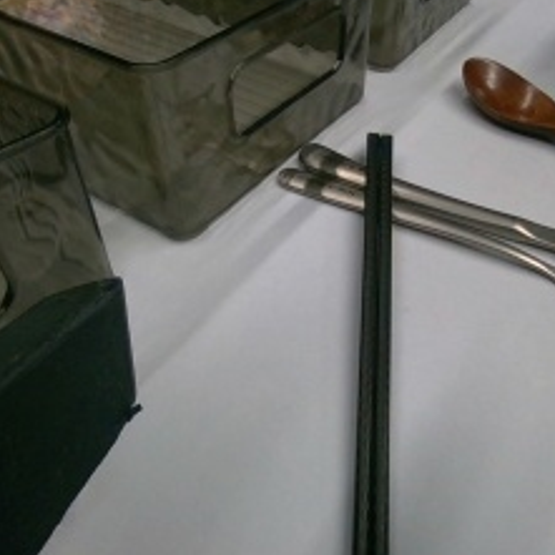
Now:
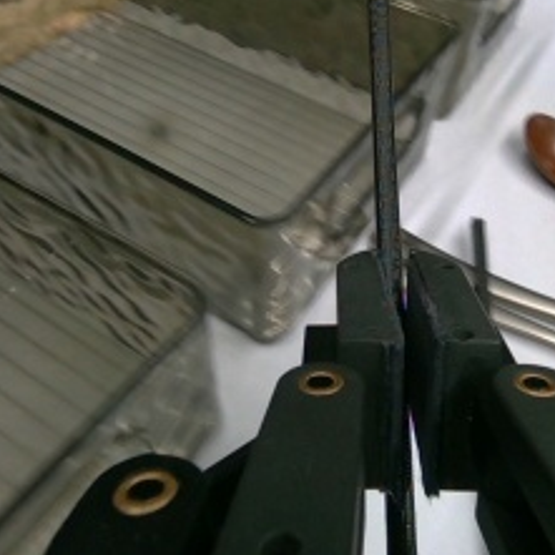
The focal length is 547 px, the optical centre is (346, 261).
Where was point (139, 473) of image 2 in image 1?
on the gripper
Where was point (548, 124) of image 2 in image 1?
[481, 62]
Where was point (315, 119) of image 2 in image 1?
[261, 71]
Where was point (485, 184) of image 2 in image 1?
[424, 120]
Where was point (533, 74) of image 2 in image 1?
[485, 39]
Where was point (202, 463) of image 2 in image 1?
hidden
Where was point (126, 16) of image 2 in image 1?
out of view
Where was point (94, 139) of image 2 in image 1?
out of view
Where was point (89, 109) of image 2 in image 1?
hidden
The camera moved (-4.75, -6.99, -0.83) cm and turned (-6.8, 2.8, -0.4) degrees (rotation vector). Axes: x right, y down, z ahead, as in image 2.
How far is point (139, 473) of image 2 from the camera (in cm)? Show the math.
Same point in image 1: it moves with the camera, so can't triangulate
Depth by eye: about 5.8 cm
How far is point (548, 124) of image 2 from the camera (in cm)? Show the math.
Same point in image 1: (481, 62)
Lens distortion: small
Without the rotation = (481, 62) rotated by (6.8, -2.8, 0.4) degrees = (461, -12)
Disparity in y = -12 - 124 = -136 px
Pixels from centre = -12 - 261 = -273 px
Depth = (focal length * move down - pixels from centre * move ahead) / disparity = (547 * (-6.99) - (-273) * (-0.83)) / (-136) = (-3823.53 - 226.59) / (-136) = -4050.12 / (-136) = 29.8 cm
